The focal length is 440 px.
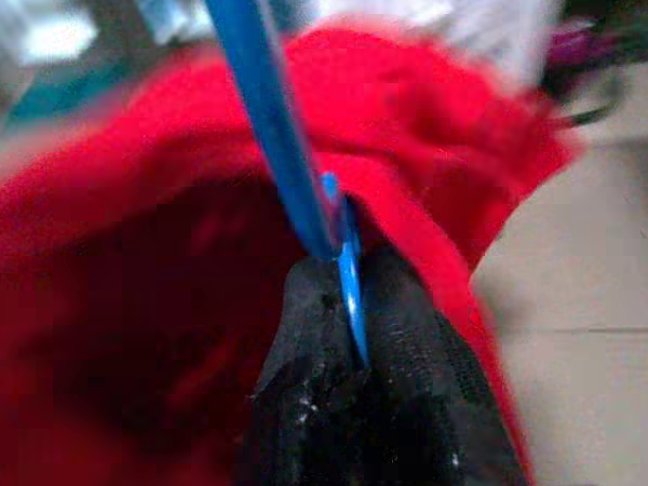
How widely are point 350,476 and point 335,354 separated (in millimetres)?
16

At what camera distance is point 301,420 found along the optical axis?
0.057 m

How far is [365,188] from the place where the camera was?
0.283 ft

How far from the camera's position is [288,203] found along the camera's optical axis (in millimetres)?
54

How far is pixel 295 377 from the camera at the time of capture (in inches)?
2.42

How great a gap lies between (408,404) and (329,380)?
0.011 metres

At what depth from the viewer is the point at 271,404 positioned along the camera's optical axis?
0.061 m

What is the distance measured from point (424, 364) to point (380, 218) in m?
0.032

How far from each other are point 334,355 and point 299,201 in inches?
0.93

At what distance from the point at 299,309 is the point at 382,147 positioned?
5.3cm

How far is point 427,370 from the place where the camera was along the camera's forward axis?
60 millimetres

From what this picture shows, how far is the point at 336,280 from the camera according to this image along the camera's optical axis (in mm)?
72

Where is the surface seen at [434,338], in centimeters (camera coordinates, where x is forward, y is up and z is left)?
(6.5, -1.4, -1.6)

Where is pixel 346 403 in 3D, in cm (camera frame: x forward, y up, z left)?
(6.2, -2.3, -0.3)

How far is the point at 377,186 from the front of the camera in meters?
0.088

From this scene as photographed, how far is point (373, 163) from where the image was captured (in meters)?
0.092

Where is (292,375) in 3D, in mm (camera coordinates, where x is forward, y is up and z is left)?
(62, -18, 4)
